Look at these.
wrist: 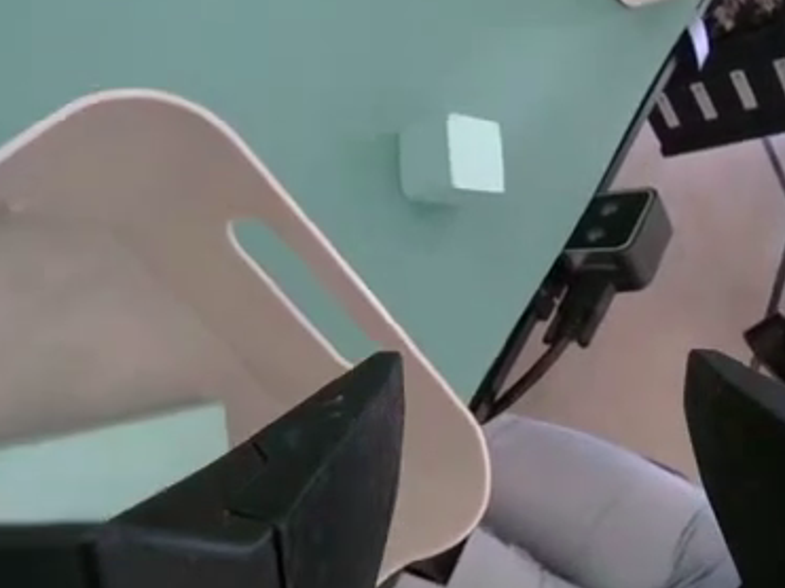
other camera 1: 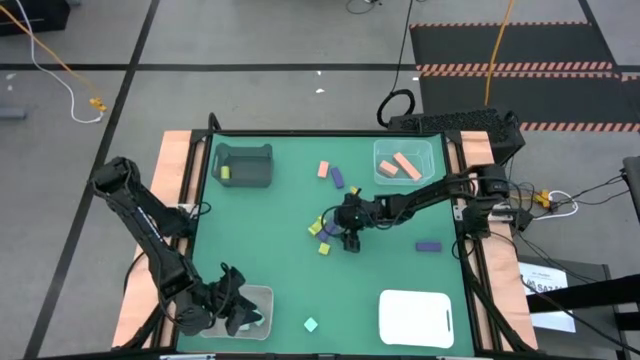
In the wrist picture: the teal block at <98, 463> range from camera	7.2 inches.
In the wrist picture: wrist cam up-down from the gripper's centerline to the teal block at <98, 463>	2.2 inches down.
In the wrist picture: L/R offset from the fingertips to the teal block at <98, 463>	4.4 inches left.
